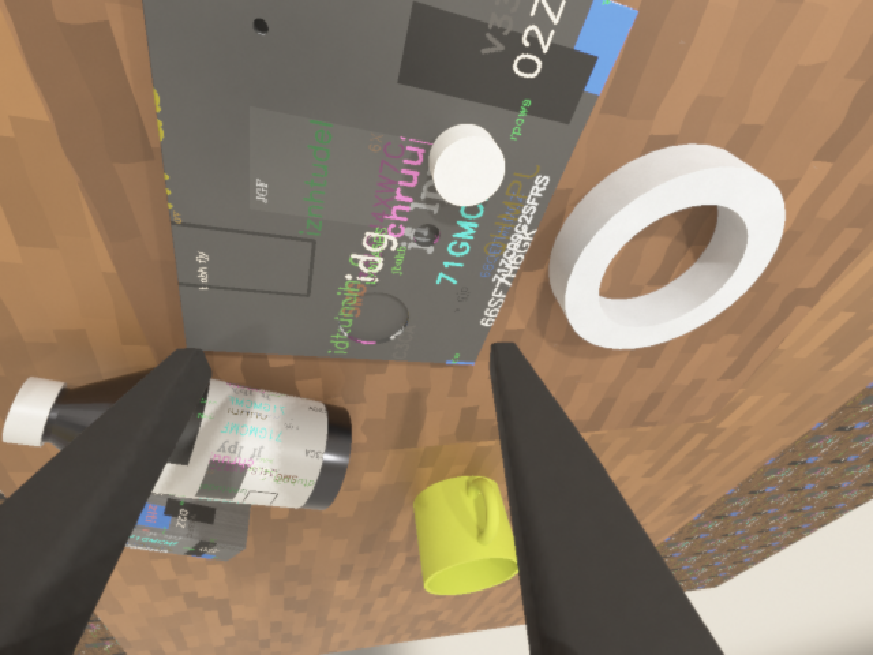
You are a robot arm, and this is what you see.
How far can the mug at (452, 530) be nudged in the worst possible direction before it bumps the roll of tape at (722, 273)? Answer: around 14.9 centimetres
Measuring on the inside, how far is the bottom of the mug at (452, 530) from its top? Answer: around 6.1 centimetres
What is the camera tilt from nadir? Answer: around 45 deg
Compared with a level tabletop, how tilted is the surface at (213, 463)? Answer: around 35 deg
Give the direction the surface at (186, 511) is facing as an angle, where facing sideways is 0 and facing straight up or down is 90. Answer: around 0 deg
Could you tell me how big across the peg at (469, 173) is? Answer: around 2.8 centimetres
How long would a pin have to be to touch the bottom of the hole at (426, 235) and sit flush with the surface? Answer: around 0.5 centimetres
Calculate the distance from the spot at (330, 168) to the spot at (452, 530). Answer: around 29.3 centimetres
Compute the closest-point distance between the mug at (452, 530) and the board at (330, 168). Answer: around 12.2 centimetres
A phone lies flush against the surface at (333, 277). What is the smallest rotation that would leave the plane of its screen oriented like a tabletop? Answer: around 0 deg
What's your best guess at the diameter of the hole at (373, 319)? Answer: around 3.7 centimetres
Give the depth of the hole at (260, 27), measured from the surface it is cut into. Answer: around 0.6 centimetres
